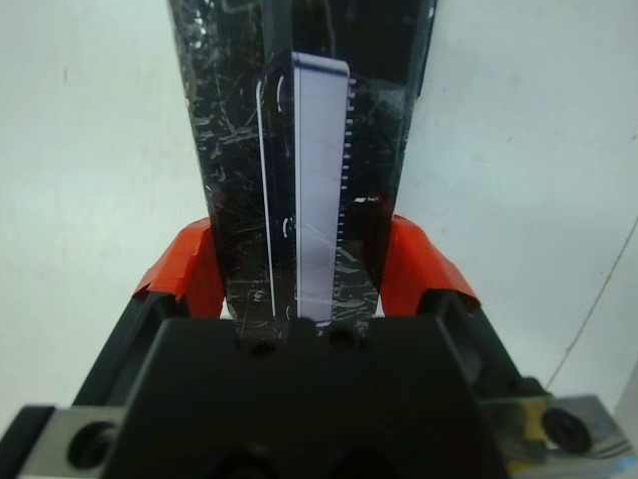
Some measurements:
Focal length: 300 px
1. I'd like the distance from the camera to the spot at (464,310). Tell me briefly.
The spot at (464,310) lies at roughly 7.7 cm from the camera.
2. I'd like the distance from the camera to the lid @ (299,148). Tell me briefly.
The lid @ (299,148) lies at roughly 8.8 cm from the camera.
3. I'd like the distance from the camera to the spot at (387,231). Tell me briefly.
The spot at (387,231) lies at roughly 10.4 cm from the camera.
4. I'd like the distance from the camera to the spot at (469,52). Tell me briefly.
The spot at (469,52) lies at roughly 15.3 cm from the camera.
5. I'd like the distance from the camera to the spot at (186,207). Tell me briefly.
The spot at (186,207) lies at roughly 14.9 cm from the camera.
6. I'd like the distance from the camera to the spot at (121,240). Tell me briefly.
The spot at (121,240) lies at roughly 14.7 cm from the camera.
